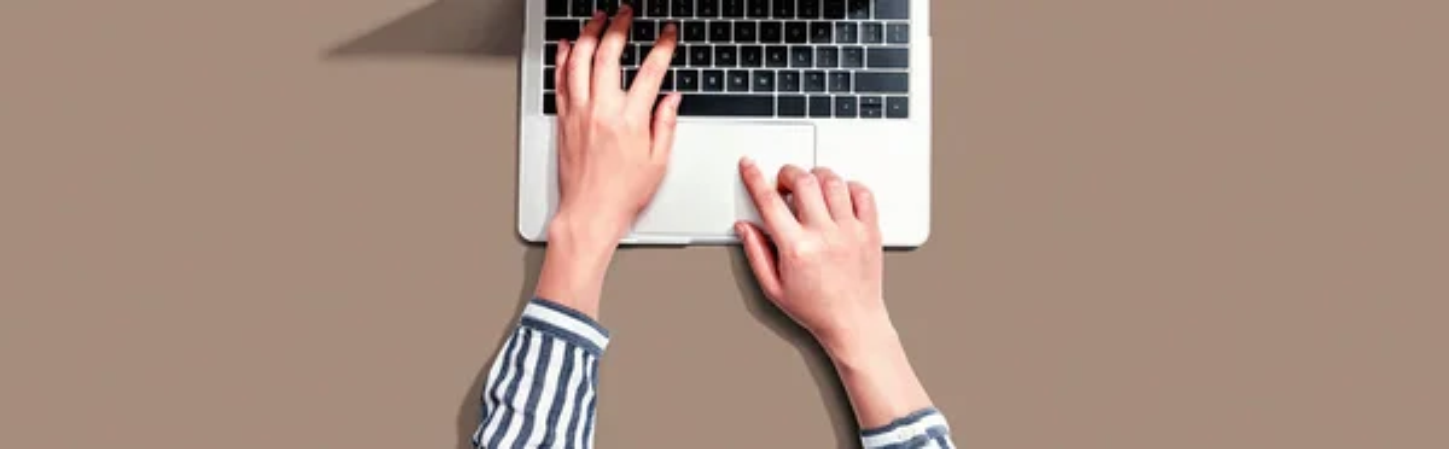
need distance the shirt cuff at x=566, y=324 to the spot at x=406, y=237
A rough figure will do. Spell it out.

Fifteen centimetres.

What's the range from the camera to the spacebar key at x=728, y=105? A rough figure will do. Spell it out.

Ninety-three centimetres.

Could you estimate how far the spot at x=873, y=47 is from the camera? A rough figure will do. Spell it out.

Ninety-three centimetres.

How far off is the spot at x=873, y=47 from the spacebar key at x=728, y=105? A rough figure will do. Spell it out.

Twelve centimetres.

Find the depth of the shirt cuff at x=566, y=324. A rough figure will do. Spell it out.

Ninety centimetres.

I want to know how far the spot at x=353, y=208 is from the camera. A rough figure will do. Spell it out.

Ninety-five centimetres.

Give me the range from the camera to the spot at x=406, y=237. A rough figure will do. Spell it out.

Ninety-five centimetres.

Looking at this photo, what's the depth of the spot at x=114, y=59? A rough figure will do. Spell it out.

Ninety-five centimetres.

